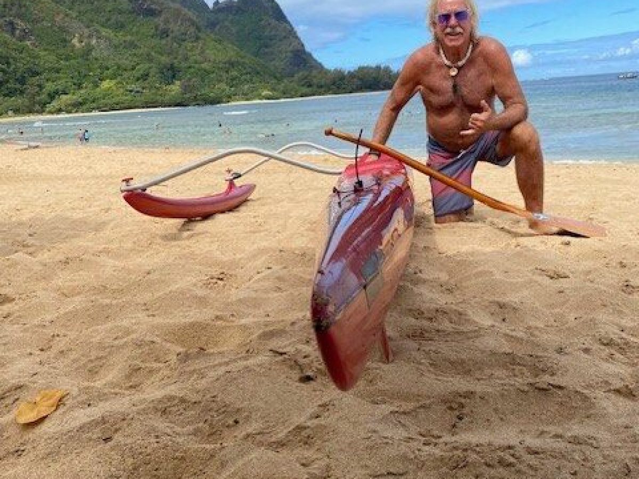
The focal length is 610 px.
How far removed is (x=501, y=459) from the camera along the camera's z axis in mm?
1608

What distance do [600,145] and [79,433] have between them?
11.5 m

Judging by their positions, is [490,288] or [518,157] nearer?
[490,288]

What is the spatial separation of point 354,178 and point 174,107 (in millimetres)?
68902

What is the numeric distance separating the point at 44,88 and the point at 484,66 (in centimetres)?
7008

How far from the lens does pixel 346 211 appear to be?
218 cm

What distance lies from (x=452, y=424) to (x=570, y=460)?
1.10 ft

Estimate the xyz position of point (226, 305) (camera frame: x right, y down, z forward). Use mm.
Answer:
(-437, 310, 2869)

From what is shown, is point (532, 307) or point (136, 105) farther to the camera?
point (136, 105)

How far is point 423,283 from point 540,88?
2808 inches

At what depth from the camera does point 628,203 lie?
4758 millimetres

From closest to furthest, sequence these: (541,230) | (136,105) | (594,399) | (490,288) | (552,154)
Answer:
(594,399) < (490,288) < (541,230) < (552,154) < (136,105)

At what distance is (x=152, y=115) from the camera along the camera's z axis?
5119cm

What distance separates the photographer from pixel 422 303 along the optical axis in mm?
2746

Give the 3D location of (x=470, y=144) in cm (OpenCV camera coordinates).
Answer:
(99, -62, 402)

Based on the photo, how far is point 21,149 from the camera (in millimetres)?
14945

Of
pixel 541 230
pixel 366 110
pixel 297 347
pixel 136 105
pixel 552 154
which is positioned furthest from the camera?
pixel 136 105

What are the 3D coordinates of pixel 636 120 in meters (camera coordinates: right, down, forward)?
(7.95, -2.98, 15.40)

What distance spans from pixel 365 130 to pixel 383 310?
64.2 feet

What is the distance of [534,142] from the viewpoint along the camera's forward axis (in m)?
3.75

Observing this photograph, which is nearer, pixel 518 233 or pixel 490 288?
pixel 490 288

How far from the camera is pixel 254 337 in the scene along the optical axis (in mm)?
2498

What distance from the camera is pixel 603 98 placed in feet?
99.2
